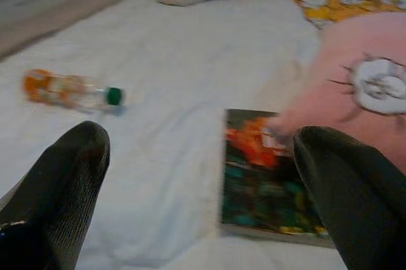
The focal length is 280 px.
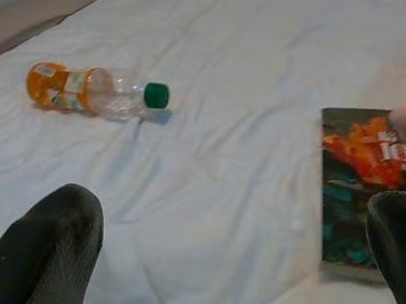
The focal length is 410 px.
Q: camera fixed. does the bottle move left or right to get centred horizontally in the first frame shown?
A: Right.
